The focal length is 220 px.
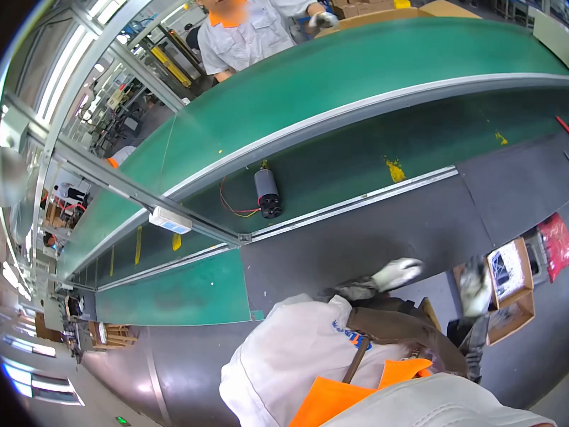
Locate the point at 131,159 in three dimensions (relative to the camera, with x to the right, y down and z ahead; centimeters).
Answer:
(-64.4, -22.3, 73.1)

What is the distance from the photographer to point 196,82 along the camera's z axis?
4.181 ft

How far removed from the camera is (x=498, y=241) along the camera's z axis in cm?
46.2

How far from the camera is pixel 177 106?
2.333 ft

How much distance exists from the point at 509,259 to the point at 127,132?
7.465m

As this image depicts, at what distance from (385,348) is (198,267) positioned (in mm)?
897

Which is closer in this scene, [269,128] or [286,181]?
[269,128]

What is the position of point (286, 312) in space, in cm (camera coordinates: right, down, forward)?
(0.1, 11.6, 24.0)

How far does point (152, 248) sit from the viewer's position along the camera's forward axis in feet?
3.814

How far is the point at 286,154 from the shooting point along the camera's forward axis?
3.017 ft

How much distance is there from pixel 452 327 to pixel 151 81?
117.5cm

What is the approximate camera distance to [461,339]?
11.82 inches

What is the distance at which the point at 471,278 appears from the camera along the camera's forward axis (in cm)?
38.0

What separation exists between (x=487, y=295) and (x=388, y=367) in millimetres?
388

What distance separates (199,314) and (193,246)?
0.335 m

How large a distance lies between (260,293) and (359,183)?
54.0 cm

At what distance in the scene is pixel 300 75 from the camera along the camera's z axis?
668mm

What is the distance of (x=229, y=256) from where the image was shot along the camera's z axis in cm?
88.1

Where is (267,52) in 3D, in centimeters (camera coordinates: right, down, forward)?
(-10.5, -78.1, 85.7)
